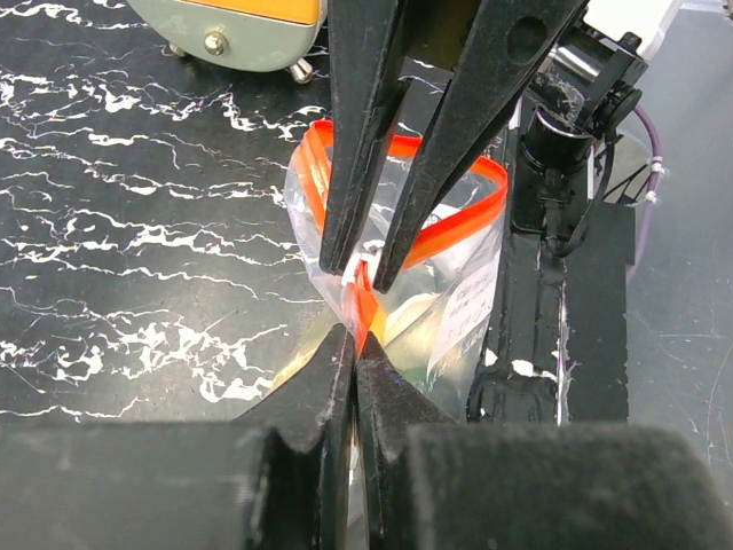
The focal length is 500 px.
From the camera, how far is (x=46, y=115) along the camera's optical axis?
1.798 ft

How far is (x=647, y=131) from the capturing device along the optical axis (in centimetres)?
49.7

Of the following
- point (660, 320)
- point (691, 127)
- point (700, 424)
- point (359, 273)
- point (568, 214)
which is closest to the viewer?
point (359, 273)

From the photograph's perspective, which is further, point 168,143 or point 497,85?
point 168,143

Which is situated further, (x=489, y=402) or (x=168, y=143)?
(x=168, y=143)

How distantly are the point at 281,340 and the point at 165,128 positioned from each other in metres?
0.28

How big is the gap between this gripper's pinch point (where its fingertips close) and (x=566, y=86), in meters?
0.34

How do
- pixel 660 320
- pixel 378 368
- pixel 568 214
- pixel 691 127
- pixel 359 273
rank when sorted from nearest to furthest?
pixel 378 368 → pixel 359 273 → pixel 660 320 → pixel 568 214 → pixel 691 127

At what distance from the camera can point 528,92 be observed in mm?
415

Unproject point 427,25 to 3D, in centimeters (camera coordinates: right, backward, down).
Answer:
(1.9, -15.0, -7.5)

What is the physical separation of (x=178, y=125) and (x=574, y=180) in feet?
1.37

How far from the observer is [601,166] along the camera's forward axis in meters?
0.49

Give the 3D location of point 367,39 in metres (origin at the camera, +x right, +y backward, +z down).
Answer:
(0.000, -0.112, -0.053)

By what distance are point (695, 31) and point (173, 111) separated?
608mm

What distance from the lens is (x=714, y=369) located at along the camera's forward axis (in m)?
0.41

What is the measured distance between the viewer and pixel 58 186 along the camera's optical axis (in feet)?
1.66

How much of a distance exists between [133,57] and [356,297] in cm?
58.1

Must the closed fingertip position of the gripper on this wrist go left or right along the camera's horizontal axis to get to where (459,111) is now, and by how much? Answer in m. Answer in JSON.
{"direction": "right", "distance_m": 0.026}

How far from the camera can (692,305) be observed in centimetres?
43.5

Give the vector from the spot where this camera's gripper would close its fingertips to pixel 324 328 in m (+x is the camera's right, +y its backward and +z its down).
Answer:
(-0.033, -0.284, 0.026)

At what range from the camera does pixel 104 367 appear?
16.61 inches

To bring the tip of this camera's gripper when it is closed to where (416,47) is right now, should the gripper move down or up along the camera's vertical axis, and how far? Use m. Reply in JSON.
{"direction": "up", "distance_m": 0.094}

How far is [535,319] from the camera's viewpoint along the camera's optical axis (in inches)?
17.06

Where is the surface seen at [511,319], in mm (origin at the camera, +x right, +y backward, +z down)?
(127, -434, 39)

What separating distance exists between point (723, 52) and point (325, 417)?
69.2 cm

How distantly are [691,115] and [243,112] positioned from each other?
480 mm

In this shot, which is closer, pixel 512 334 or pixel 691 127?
pixel 512 334
